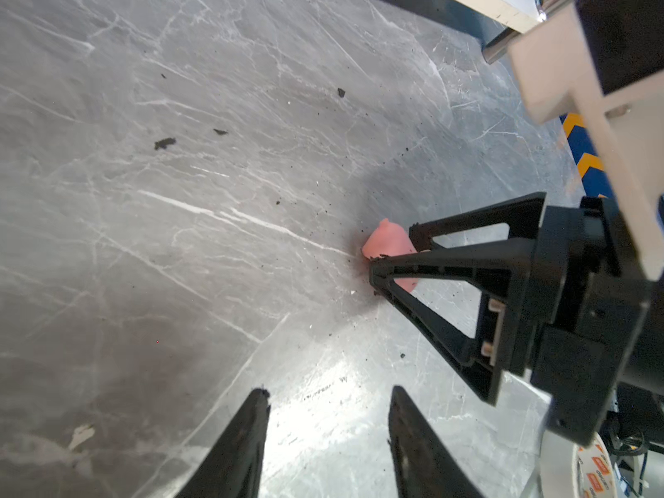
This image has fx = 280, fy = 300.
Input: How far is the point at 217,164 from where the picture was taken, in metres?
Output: 0.147 m
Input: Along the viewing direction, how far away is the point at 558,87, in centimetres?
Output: 9.5 cm
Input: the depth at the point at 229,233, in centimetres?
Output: 14.4 cm
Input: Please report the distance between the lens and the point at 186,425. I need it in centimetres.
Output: 12.0 cm
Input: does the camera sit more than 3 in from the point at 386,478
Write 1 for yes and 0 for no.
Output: 1
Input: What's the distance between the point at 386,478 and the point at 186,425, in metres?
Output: 0.122 m
